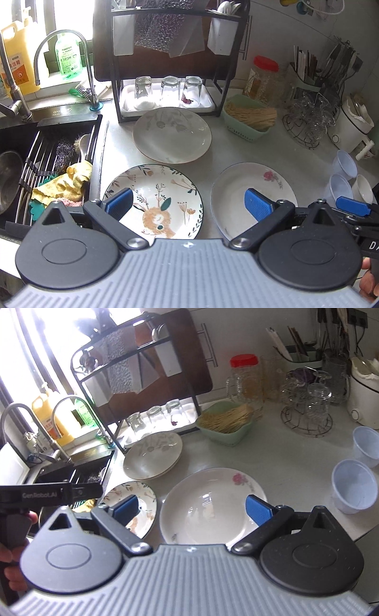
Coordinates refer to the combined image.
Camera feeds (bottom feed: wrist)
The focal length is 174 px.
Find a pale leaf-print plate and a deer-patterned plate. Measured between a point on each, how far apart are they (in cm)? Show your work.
Pale leaf-print plate: pixel (154, 452), depth ≈ 52.0 cm
Deer-patterned plate: pixel (144, 495), depth ≈ 40.3 cm
Gap in the image plane ≈ 10.4 cm
Depth gap = 52.0 − 40.3 = 11.7 cm
Distance = √(gap in the image plane² + depth gap²) = √(10.4² + 11.7²) = 15.7 cm
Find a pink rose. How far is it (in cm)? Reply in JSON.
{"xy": [239, 479], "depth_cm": 34.2}
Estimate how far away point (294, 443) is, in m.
0.39
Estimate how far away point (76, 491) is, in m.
0.16
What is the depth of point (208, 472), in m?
0.37
